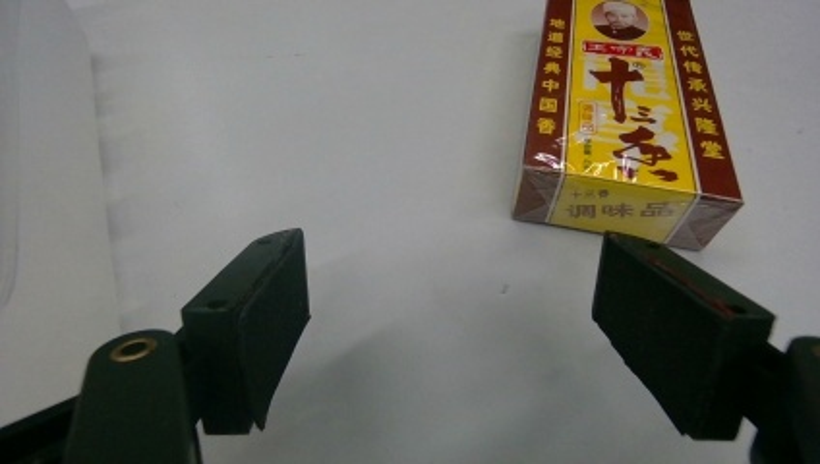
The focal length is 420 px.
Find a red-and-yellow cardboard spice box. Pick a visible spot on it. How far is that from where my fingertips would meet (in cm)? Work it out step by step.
Where the fingertips would meet: at (446, 260), depth ~ 11.4 cm
Red-and-yellow cardboard spice box: at (627, 169), depth ~ 11.7 cm
Forward = object depth - fingertip depth = 11.7 - 11.4 = 0.3 cm
Right of the fingertips ~ 5.1 cm
Down from the fingertips ~ -2.5 cm
Total distance = sqrt(forward**2 + right**2 + down**2) = sqrt(0.3**2 + 5.1**2 + (-2.5)**2) = 5.7 cm
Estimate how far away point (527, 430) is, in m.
0.101
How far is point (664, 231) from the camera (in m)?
0.124
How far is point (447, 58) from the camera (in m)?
0.196
